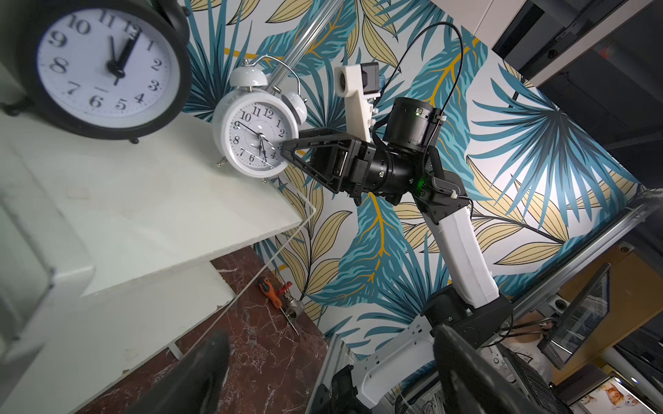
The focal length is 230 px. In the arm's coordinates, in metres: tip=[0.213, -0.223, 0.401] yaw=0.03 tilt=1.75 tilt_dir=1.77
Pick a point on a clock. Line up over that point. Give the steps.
Clock: pixel (256, 119)
Spot straight below the gripper: below the image
Offset right in the image ≈ -0.125 m
Offset up in the image ≈ 0.174 m
Image right, in the arm's axes = (cos(yaw), sin(yaw)) = (cos(0.03), sin(0.03)) = (1.000, 0.030)
Image up, in the arm's axes = (-sin(yaw), cos(yaw)) = (-0.030, 1.000)
Move = offset right · image right + offset up · image up = -0.125 · (1.000, 0.030) + 0.174 · (-0.030, 1.000) = (-0.130, 0.170) m
Target = tip + move = (0.213, -0.223) + (-0.130, 0.170) = (0.083, -0.053) m
Length of the move = √((-0.130)² + 0.170²) = 0.214 m
Already lined up (within 0.02 m)? 0.214 ≥ 0.02, so no
